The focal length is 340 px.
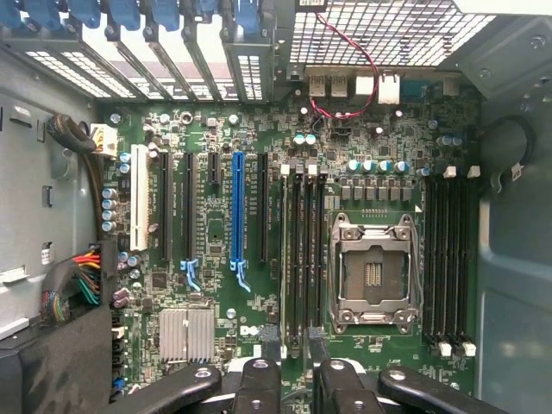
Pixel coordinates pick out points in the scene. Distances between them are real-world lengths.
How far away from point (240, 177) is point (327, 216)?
8.1cm

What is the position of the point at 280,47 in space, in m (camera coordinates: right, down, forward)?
(0.004, -0.109, 0.227)

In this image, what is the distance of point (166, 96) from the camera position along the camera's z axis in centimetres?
27.4

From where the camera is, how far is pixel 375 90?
264 mm

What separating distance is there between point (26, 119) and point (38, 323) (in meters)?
0.128

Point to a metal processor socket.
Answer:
[373, 270]

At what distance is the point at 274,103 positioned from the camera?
11.39 inches

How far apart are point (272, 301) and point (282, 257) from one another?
4.2 centimetres

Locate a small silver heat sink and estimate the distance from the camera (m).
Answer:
(192, 334), 0.283 m

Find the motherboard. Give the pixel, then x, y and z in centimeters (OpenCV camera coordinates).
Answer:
(216, 258), at (-5.1, 4.0, 29.0)

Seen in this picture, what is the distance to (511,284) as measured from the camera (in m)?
0.254

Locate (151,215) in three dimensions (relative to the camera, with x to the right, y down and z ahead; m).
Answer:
(-0.106, 0.004, 0.289)

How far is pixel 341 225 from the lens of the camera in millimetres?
290

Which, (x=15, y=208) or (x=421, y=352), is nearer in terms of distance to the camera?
(x=15, y=208)

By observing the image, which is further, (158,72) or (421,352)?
(421,352)

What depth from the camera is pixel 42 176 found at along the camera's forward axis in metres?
0.224

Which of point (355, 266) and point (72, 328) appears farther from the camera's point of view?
point (355, 266)

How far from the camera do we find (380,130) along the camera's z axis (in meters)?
0.279

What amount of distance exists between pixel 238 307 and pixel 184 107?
0.582ft

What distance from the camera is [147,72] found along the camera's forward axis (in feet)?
0.739
